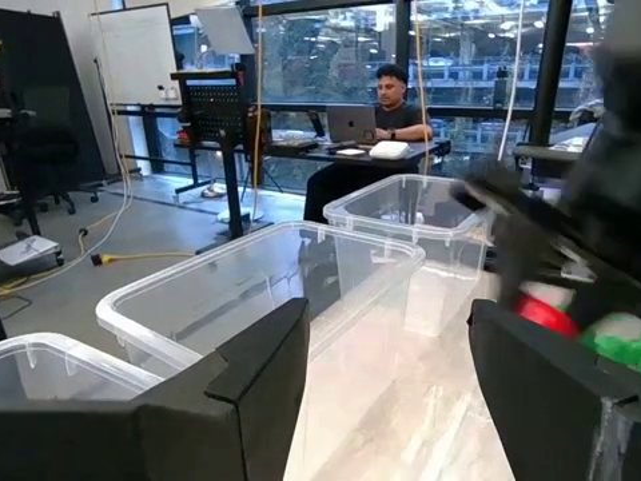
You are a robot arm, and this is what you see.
Give the depth of the desk near [419, 148] relative to the camera. A rough figure will do. Spell it out. two hundred thirty-five centimetres
For this image, determine the depth of the spot at pixel [142, 302]. A rough figure will do. Spell it out. thirty-seven centimetres
Of the two, the spot at pixel [422, 430] and the spot at pixel [299, 348], which one is farther back? the spot at pixel [422, 430]
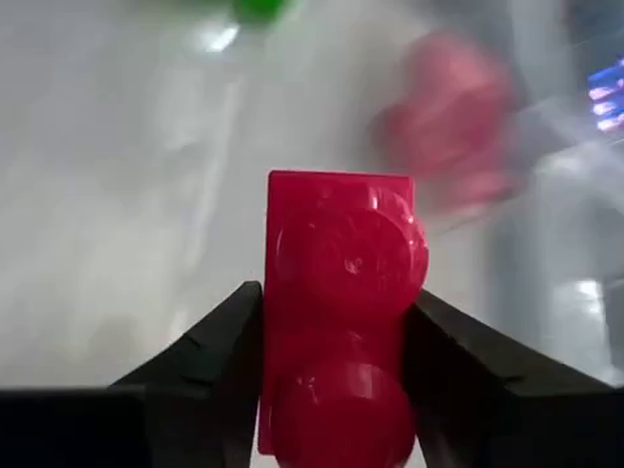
Give the depth of the red block near [342, 312] relative to the camera. A rough figure will do. Spell it out. eight centimetres
For this image, determine the depth of the spot at pixel [53, 190]. A rough figure will do. Spell it out. twenty-two centimetres
Of the two, the spot at pixel [521, 404] and the spot at pixel [316, 122], which one is farther back? the spot at pixel [316, 122]
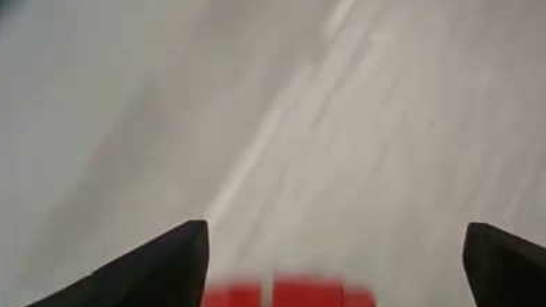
Give the depth of the spot at pixel [342, 131] relative to the camera. A rough figure will do. Spell it out. thirty-three centimetres
For this image, determine the depth of the spot at pixel [70, 150]. A rough figure will do. Spell it out. thirty-three centimetres
